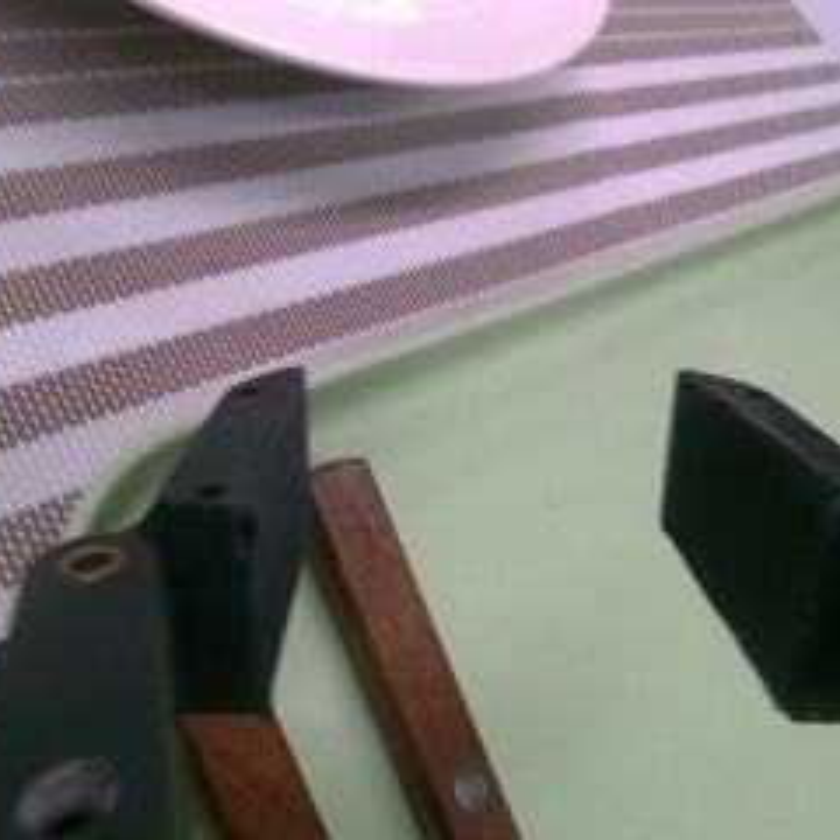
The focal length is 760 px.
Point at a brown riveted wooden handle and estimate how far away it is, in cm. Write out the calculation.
Position in the image: (365, 568)
Endpoints: (363, 674), (440, 642)
Size in the image = sqrt((440 - 363)^2 + (674 - 642)^2) = 83 px
Real size ≈ 1.5 cm
Depth = focal length * real size / size in the image = 760 * 1.5 / 83 = 13.7 cm
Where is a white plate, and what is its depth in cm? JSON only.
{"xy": [393, 43], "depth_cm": 17.7}
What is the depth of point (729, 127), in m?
0.30
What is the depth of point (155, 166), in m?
0.17
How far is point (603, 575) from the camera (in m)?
0.17
